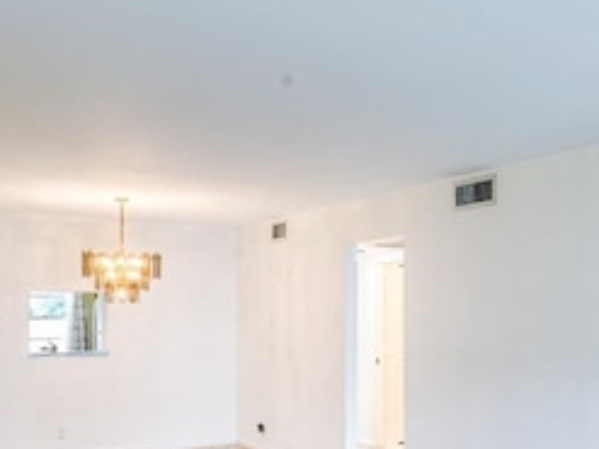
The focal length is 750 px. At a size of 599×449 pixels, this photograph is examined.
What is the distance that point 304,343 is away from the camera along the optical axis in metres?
7.60

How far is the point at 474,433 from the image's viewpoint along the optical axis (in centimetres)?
524

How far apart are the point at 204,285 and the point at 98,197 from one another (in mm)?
2221

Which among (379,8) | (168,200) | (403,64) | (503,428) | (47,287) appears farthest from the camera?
(47,287)

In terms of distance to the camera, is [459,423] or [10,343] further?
[10,343]

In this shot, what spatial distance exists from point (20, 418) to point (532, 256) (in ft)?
18.5

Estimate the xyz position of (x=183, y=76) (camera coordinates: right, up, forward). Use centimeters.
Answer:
(-46, 62, 353)

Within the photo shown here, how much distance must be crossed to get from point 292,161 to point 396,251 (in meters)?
3.72

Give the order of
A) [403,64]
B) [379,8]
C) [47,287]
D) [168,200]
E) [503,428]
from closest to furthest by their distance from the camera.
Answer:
[379,8], [403,64], [503,428], [168,200], [47,287]

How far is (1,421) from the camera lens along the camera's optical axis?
8030 mm

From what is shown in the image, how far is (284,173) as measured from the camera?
562 cm

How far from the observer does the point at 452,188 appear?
561 cm

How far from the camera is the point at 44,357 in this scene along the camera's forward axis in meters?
8.28

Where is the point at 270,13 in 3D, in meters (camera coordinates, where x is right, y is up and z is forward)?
(-0.07, 0.72, 2.79)

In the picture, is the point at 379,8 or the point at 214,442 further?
the point at 214,442

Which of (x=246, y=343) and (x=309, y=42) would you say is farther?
(x=246, y=343)

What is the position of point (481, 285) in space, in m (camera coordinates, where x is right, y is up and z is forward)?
(1.30, -0.43, 5.26)

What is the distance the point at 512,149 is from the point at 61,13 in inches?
108

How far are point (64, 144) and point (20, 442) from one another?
14.1 feet

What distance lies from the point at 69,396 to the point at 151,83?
549cm

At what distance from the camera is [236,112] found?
4.08m

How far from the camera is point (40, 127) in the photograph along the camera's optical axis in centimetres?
458

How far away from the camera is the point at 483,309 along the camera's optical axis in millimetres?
5224
